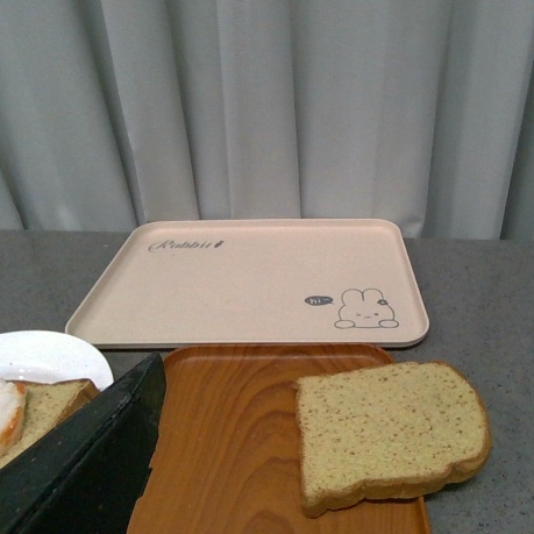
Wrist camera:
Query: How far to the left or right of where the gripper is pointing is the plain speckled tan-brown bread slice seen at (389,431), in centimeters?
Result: From here, 5.1 centimeters right.
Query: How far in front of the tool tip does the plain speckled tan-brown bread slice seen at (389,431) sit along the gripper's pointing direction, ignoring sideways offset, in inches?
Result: Around 6.3 inches forward.
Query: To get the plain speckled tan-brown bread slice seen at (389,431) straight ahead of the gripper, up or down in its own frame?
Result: It's down in the gripper's frame.
